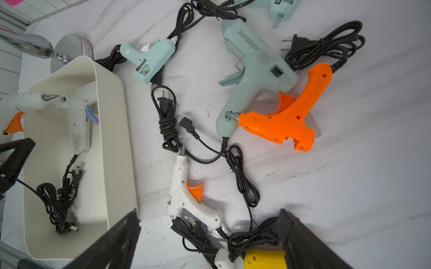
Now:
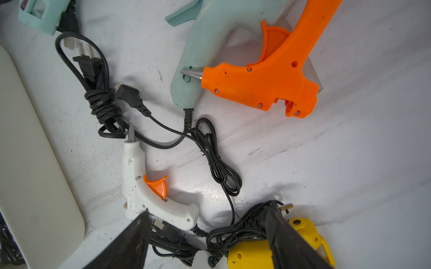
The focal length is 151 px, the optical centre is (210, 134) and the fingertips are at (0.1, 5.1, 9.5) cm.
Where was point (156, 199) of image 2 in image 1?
[193, 200]
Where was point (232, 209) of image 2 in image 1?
[251, 218]
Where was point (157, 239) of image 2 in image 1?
[189, 234]
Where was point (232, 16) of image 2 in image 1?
[260, 85]
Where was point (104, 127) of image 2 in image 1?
[166, 142]
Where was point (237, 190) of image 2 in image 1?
[256, 203]
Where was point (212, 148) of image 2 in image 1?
[239, 167]
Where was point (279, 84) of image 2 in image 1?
[288, 128]
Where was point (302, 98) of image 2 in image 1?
[303, 138]
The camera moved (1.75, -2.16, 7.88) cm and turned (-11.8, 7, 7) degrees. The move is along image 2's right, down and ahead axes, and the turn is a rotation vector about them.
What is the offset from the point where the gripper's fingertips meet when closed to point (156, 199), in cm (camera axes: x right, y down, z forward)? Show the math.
Match in image 1: (193, 200)
Lens distortion: small
Corrected for the turn = (193, 200) rotated by (11.8, -7, -7) degrees = (182, 169)
Disparity in y = 169 - 199 = -30 px
Pixels from centre = 169 - 134 = 35 px
Depth = (focal length × move down - pixels from centre × move ahead) / disparity = (151 × (-2.16) - 35 × 7.88) / (-30) = (-326.16 - 275.8) / (-30) = -601.96 / (-30) = 20.1 cm
Right of the camera ≈ -7.2 cm
Down from the camera ≈ 8.1 cm
From the fingertips = (right, down, depth) - fingertips = (-7.2, 8.1, 20.1) - (0.1, 5.1, 9.5) = (-7.3, 3.0, 10.6) cm
Would the fingertips close on that exact spot? no
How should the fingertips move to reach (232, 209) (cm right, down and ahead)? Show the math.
Match in image 1: (251, 218)
Lens distortion: small
Corrected for the turn = (251, 218) rotated by (11.8, -7, -7) degrees = (236, 176)
Disparity in y = 176 - 209 = -33 px
Pixels from centre = 176 - 134 = 42 px
Depth = (focal length × move down - pixels from centre × move ahead) / disparity = (151 × (-2.16) - 42 × 7.88) / (-33) = (-326.16 - 330.96) / (-33) = -657.12 / (-33) = 19.9 cm
Right of the camera ≈ 3.0 cm
Down from the camera ≈ 9.3 cm
From the fingertips = (right, down, depth) - fingertips = (3.0, 9.3, 19.9) - (0.1, 5.1, 9.5) = (2.9, 4.2, 10.4) cm
Would the fingertips close on that exact spot? no
